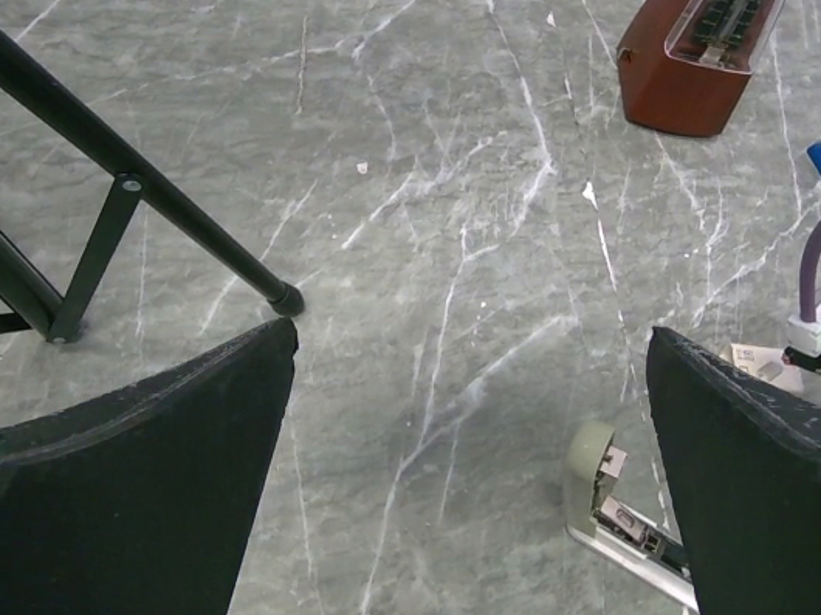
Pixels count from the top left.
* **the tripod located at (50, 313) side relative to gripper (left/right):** left
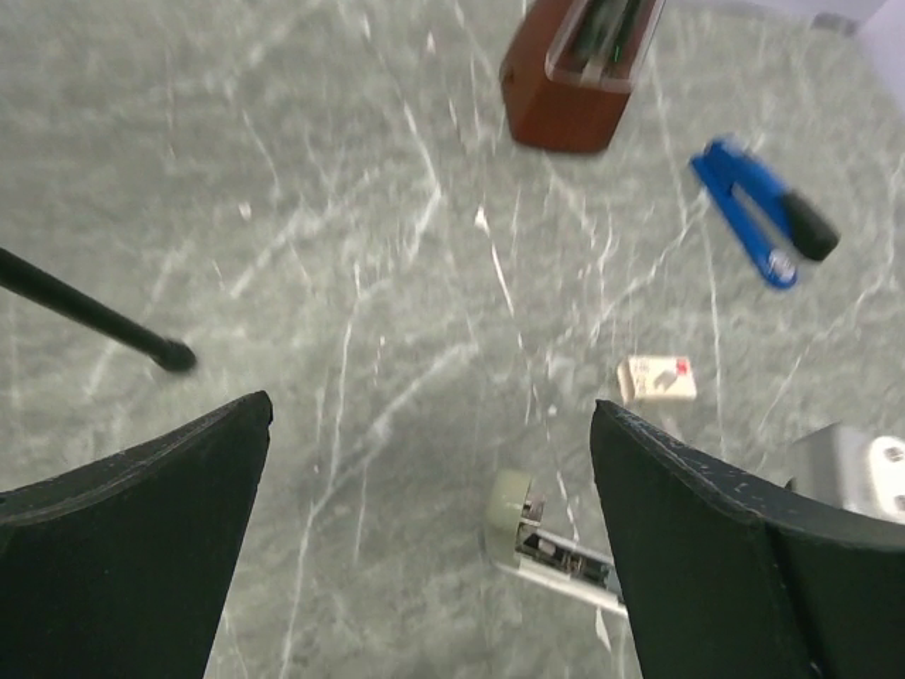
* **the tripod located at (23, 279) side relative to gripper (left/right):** left
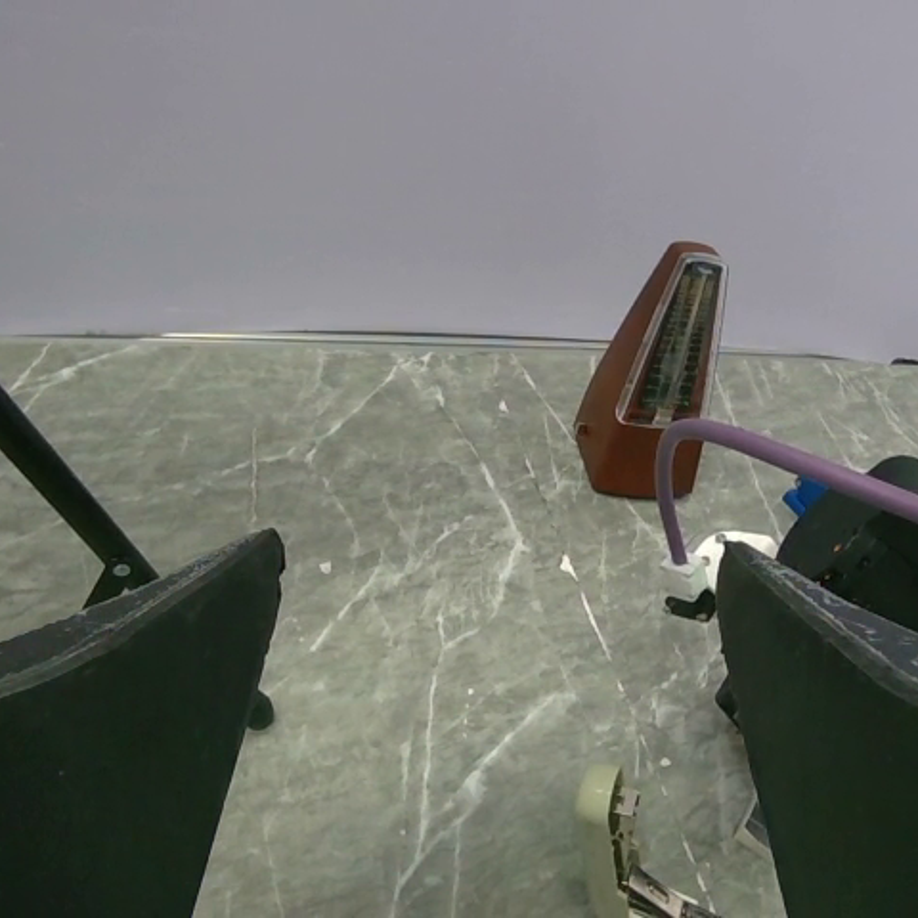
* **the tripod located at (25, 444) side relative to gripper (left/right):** left
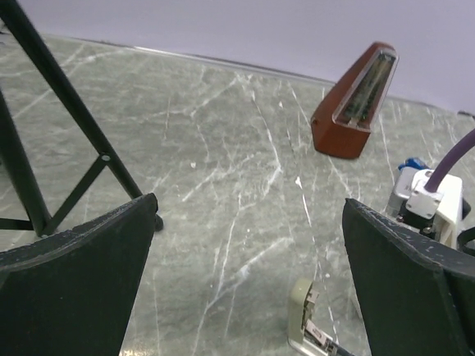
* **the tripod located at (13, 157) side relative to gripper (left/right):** left
